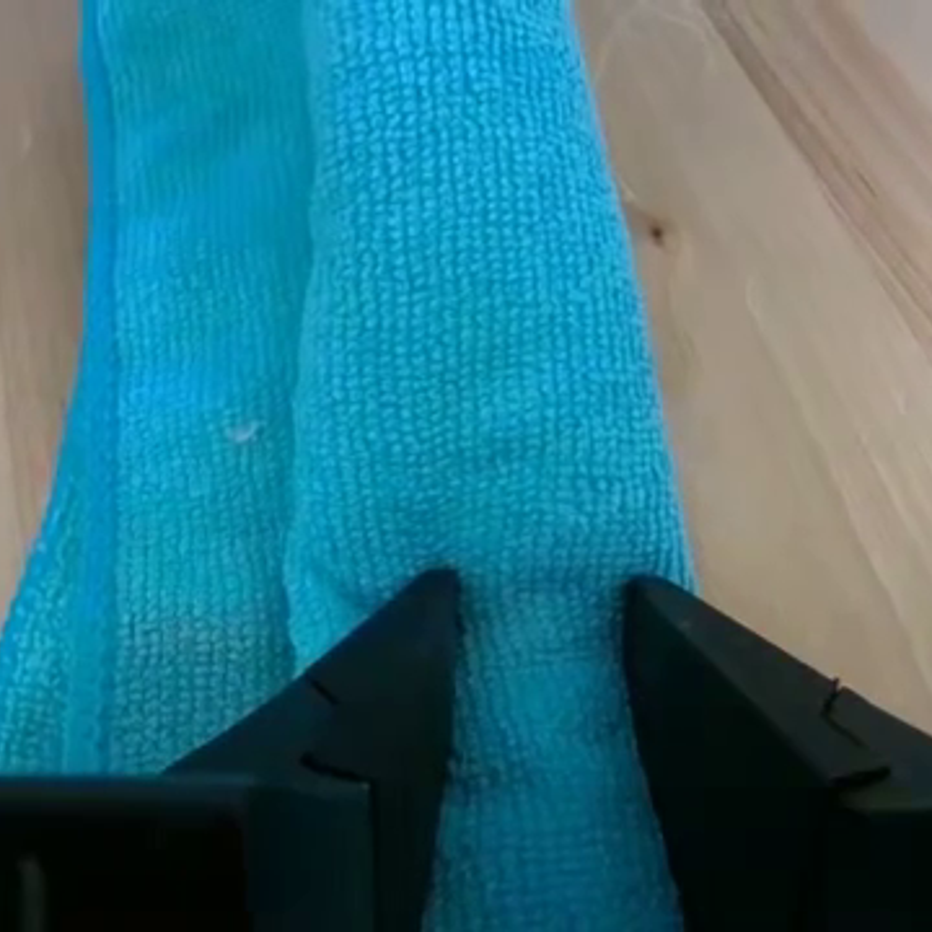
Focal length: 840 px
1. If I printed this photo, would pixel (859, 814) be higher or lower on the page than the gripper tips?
lower
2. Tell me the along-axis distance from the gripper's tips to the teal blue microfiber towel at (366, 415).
0.007 m
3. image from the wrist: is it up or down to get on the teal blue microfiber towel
up
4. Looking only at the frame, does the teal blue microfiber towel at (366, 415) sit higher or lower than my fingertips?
higher
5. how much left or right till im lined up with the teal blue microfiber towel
left: 0.023 m
